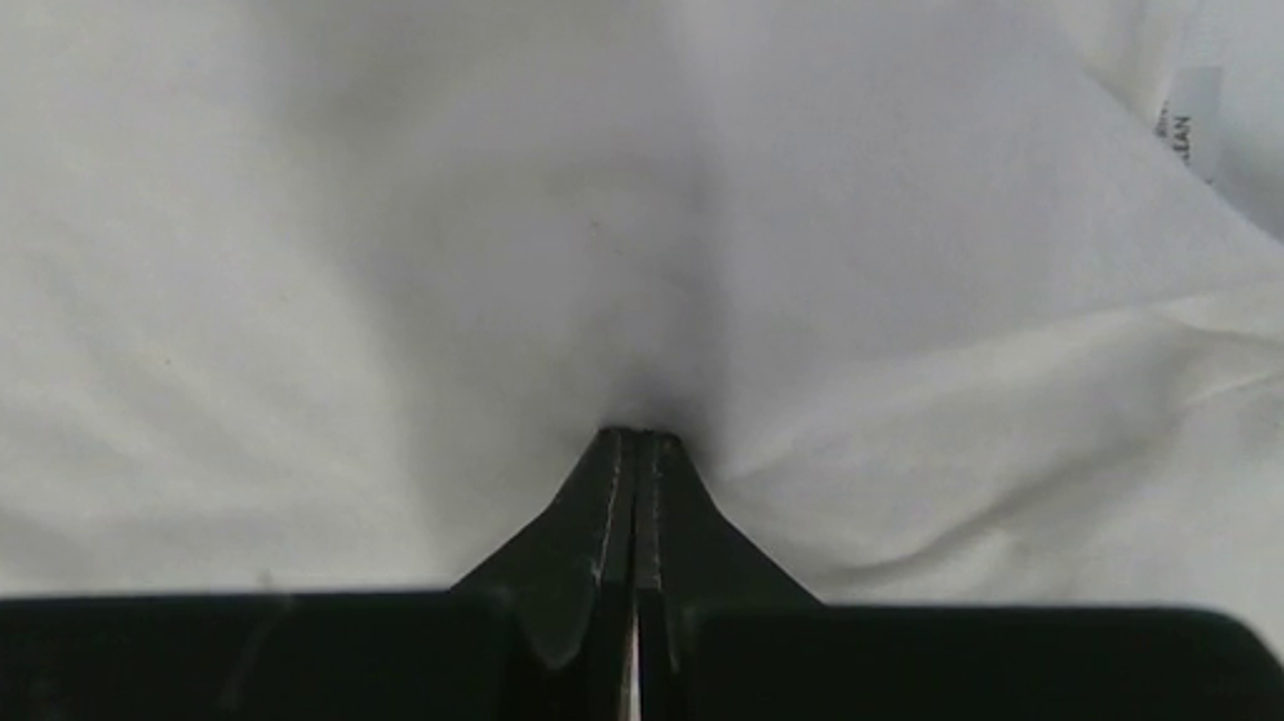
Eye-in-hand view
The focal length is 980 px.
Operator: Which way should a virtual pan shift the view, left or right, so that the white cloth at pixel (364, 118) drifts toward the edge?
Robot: right
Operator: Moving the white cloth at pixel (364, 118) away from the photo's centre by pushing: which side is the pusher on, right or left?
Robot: right
